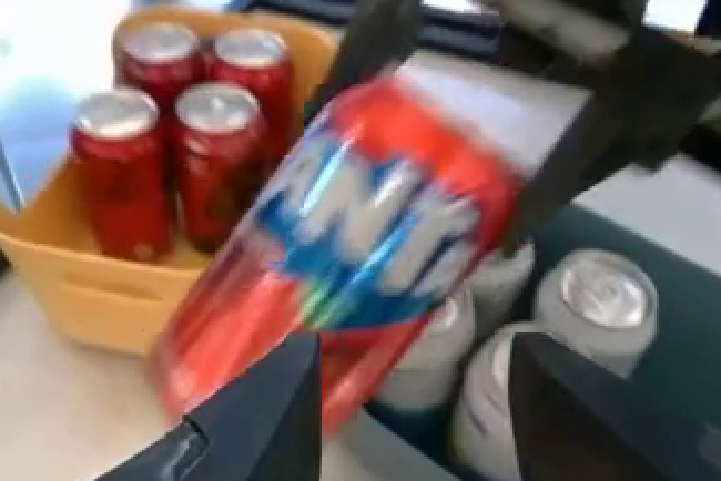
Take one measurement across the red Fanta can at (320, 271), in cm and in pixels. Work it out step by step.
Actual size: about 5.7 cm
Edge pixels: (248, 213), (410, 344)
Size in pixels = sqrt((410 - 248)^2 + (344 - 213)^2) = 208 px
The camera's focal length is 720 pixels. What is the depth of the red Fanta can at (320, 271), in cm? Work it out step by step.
Distance = focal length * actual size / size in pixels = 720 * 5.7 / 208 = 19.7 cm
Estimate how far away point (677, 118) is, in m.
0.209
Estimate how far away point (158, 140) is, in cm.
48.1
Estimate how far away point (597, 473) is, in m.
0.072
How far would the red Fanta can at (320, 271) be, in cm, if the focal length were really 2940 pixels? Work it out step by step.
Distance = focal length * actual size / size in pixels = 2940 * 5.7 / 208 = 80.6 cm
